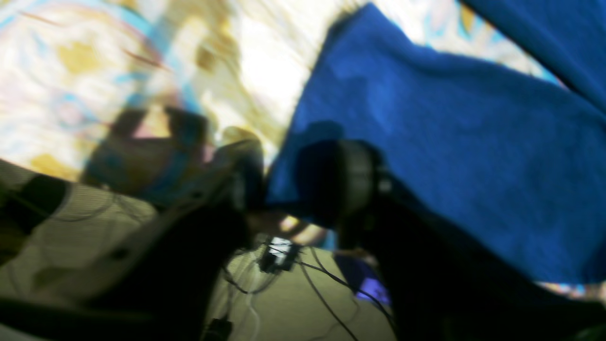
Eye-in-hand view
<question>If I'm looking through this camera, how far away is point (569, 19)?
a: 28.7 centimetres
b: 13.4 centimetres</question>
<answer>b</answer>
